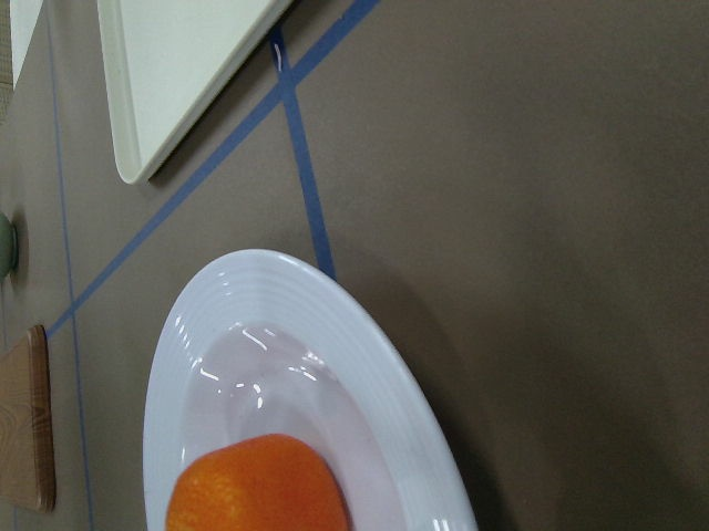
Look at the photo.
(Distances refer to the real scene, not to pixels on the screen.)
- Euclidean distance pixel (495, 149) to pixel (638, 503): 0.108 m
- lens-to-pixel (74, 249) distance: 0.522 m
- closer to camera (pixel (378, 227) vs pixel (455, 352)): Pixel (455, 352)
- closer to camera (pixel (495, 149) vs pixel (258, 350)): Pixel (495, 149)
